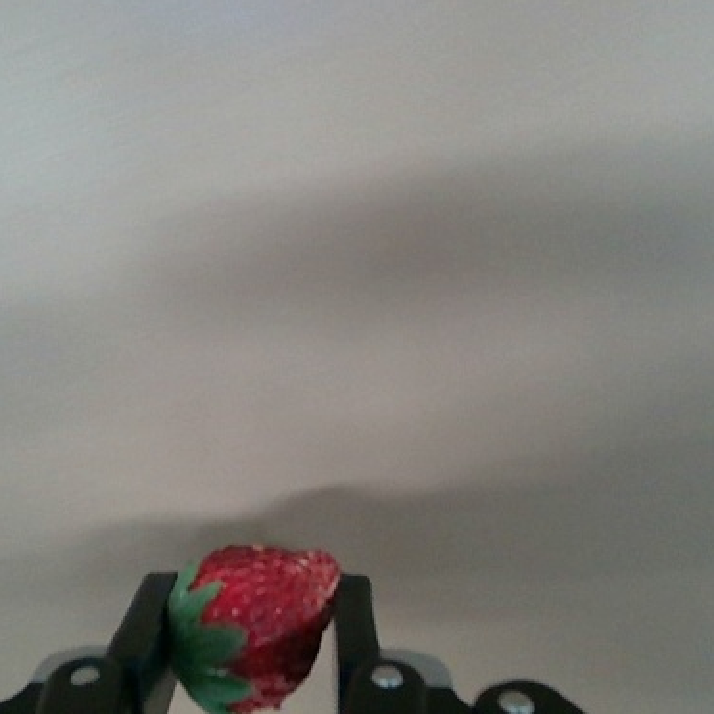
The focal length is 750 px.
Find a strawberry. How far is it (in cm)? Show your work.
Pixel: (250, 613)
Edge pixels: (169, 633), (318, 646)
Span in the image = √((318 - 169)² + (646 - 633)²) = 150 px
True span ≈ 2.7 cm
Distance = focal length · true span / span in the image = 750 · 2.7 / 150 = 13.5 cm
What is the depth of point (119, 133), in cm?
16.4
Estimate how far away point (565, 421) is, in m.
0.176
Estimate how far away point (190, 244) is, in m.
0.169
